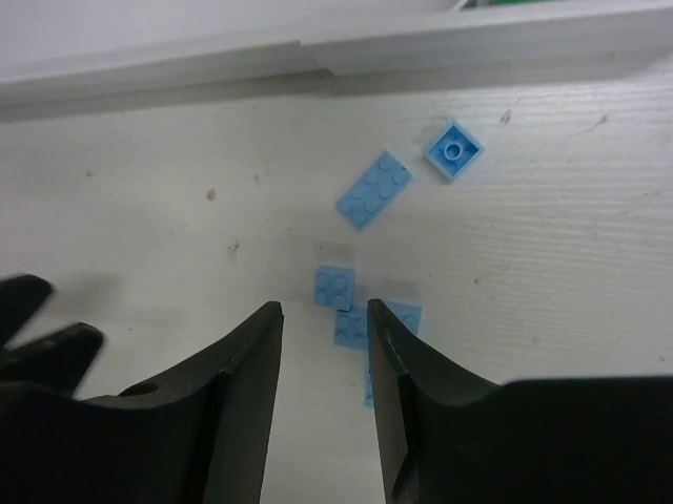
Q1. Under 30 mm from my fingertips to the light-blue block at <386, 177>?
A. Yes
B. No
A1. B

